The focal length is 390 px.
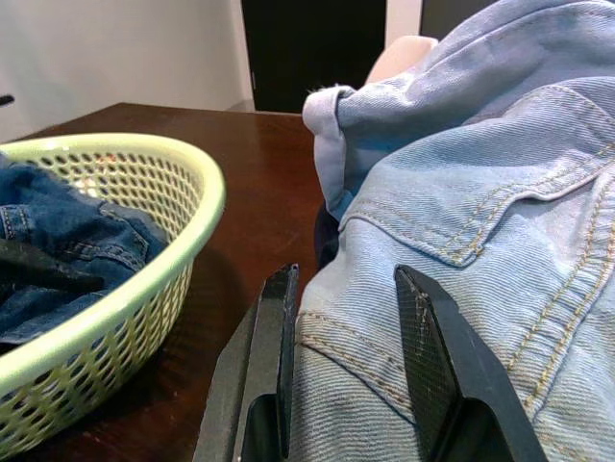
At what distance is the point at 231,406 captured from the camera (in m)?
0.066

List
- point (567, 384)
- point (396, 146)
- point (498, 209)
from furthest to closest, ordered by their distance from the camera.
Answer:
point (396, 146) > point (498, 209) > point (567, 384)

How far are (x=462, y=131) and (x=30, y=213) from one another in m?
0.241

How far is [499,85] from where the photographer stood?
0.159 metres

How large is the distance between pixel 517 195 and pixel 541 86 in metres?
0.061

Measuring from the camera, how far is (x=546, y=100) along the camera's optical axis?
0.478 feet

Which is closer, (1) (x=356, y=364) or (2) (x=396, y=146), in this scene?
(1) (x=356, y=364)

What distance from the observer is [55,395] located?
0.158 m

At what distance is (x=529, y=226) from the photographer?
0.121 m

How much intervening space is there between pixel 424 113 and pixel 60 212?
0.219 metres

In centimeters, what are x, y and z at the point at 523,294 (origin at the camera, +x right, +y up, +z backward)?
(6.0, -1.9, -10.7)

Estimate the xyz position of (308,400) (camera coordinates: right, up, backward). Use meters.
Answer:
(0.000, -0.043, -0.095)

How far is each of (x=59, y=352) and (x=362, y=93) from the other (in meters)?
0.152

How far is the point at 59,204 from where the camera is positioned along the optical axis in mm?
251

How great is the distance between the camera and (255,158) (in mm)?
465

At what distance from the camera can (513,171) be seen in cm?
14.2

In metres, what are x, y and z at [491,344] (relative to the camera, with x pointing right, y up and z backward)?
(0.047, -0.030, -0.098)

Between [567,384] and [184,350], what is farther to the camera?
[184,350]

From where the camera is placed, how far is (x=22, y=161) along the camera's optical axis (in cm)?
30.5

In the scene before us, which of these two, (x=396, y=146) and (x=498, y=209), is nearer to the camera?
(x=498, y=209)

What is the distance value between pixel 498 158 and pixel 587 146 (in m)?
0.029

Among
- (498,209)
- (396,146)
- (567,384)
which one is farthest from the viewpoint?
(396,146)

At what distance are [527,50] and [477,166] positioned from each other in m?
0.052
